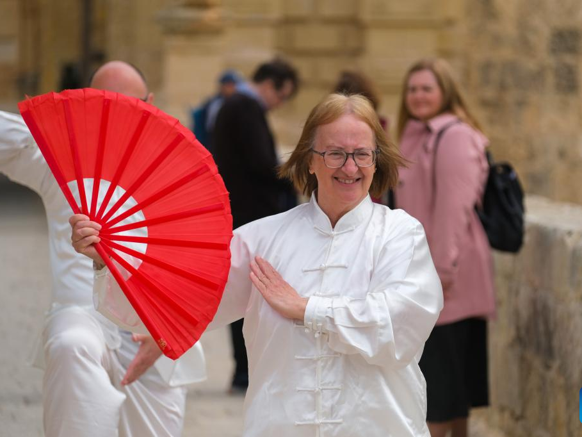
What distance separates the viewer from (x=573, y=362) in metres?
9.15

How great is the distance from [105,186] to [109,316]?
0.62 m

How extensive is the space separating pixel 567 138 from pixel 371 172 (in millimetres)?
17950

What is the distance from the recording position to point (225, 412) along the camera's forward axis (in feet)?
38.7

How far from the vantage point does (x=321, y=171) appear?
629 centimetres

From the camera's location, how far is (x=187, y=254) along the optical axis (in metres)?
6.33

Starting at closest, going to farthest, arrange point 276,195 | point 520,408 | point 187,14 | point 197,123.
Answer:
point 520,408, point 276,195, point 197,123, point 187,14

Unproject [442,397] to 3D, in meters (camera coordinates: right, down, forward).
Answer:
(0.68, 0.81, 9.61)

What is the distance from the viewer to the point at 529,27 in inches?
931

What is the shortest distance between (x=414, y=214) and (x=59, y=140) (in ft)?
10.8

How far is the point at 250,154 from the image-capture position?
12.6 m

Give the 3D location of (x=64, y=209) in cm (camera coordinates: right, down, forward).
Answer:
(-80, -3, 751)

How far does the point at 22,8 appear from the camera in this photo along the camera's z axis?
48.0 meters

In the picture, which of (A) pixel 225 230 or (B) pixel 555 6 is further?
(B) pixel 555 6

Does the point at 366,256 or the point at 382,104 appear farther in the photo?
the point at 382,104

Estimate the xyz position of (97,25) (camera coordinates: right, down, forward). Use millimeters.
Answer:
(-3659, -3641, 40293)

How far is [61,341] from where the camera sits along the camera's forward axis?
6972mm

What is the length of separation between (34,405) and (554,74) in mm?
13087

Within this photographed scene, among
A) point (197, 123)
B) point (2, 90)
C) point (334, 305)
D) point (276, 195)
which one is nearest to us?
point (334, 305)

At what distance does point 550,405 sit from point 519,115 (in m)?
14.3

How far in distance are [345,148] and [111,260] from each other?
2.50ft

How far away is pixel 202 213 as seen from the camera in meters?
6.35
